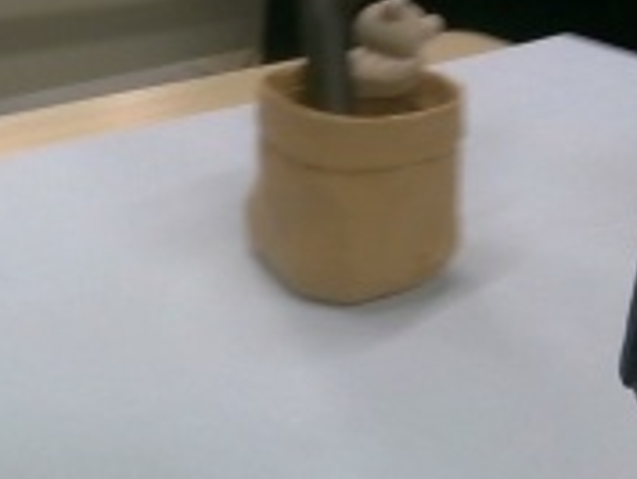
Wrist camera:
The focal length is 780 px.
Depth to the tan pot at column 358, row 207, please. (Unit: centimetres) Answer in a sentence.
Looking through the camera, the tan pot at column 358, row 207 is about 28.4 centimetres away.

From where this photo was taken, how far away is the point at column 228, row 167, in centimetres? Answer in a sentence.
The distance from the camera to the point at column 228, row 167 is 39.8 centimetres.

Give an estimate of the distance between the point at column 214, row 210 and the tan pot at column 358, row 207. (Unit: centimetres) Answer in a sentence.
The tan pot at column 358, row 207 lies at a distance from the point at column 214, row 210 of about 9.8 centimetres.

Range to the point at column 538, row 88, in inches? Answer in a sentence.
The distance from the camera to the point at column 538, row 88 is 21.7 inches.

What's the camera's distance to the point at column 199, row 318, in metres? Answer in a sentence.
From where the picture was taken, the point at column 199, row 318 is about 0.290 metres away.

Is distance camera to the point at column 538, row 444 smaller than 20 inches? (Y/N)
Y.

